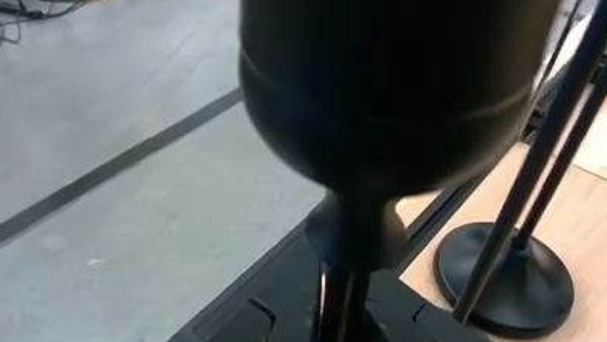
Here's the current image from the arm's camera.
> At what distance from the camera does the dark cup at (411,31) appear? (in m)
0.05
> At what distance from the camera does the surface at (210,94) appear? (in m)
1.90
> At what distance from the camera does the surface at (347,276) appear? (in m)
0.07
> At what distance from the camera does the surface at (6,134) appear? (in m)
1.68
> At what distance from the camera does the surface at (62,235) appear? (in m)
1.37
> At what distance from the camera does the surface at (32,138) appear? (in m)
1.67
